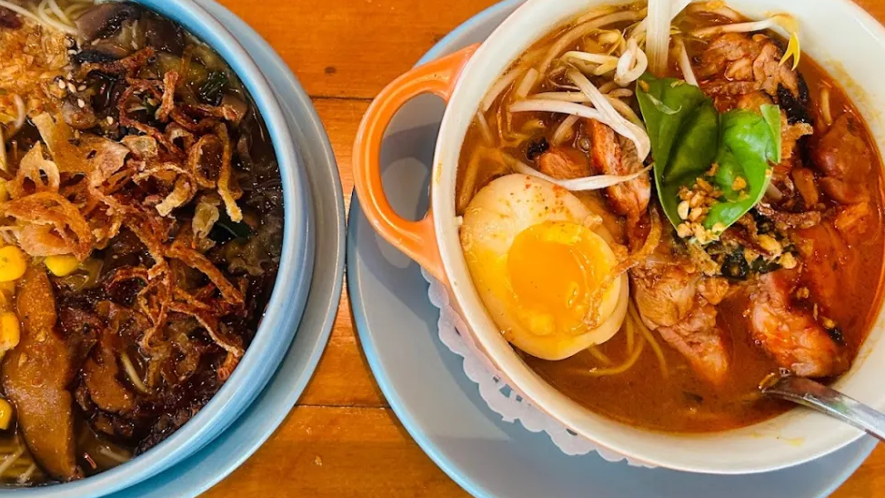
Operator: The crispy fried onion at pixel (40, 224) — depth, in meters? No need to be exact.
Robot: roughly 0.29 meters
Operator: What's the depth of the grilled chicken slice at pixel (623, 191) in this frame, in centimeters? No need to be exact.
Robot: roughly 29 centimeters
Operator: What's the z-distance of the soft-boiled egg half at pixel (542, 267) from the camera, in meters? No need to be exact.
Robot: roughly 0.29 meters
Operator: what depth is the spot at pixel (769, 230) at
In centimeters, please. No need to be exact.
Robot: roughly 29 centimeters
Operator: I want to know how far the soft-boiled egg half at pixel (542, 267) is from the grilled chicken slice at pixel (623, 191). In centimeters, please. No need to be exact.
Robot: roughly 3 centimeters
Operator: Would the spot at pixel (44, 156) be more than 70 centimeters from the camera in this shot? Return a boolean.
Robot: false
